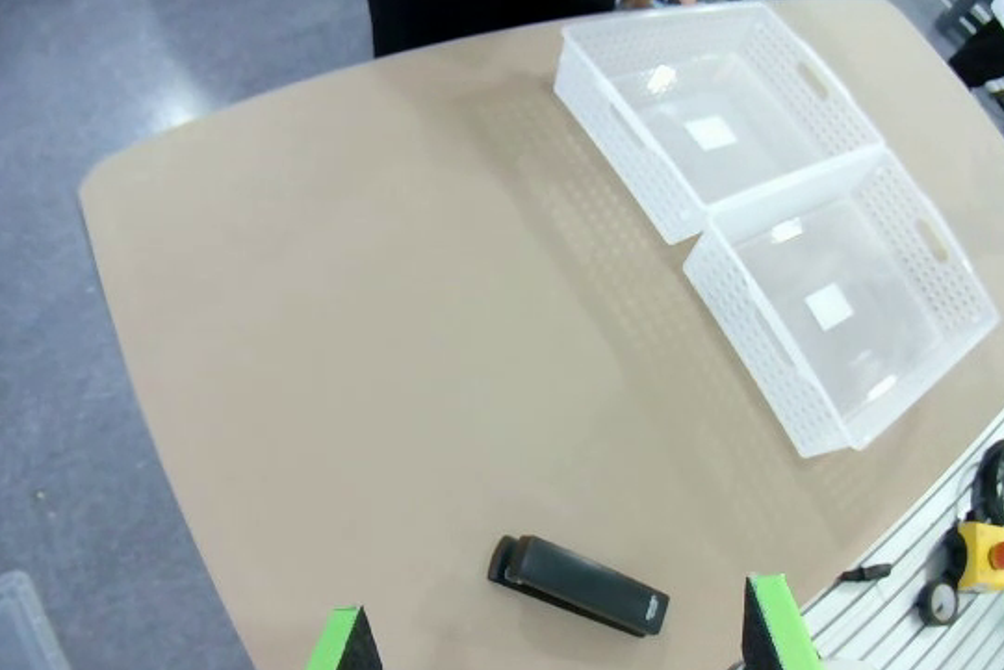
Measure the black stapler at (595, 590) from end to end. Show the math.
Real size ≈ 12.2 cm
Opposite edges: (494, 551), (663, 617)
Apparent size = √((663 − 494)² + (617 − 551)²) = 181 px
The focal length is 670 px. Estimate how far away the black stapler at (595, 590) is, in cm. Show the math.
Distance from the camera = focal length × real size ÷ apparent size = 670 × 12.2 ÷ 181 = 45.2 cm
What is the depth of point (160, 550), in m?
1.262
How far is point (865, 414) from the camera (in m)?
0.514
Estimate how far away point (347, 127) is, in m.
0.532
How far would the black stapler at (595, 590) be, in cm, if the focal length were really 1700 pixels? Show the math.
Distance from the camera = focal length × real size ÷ apparent size = 1700 × 12.2 ÷ 181 = 114.6 cm
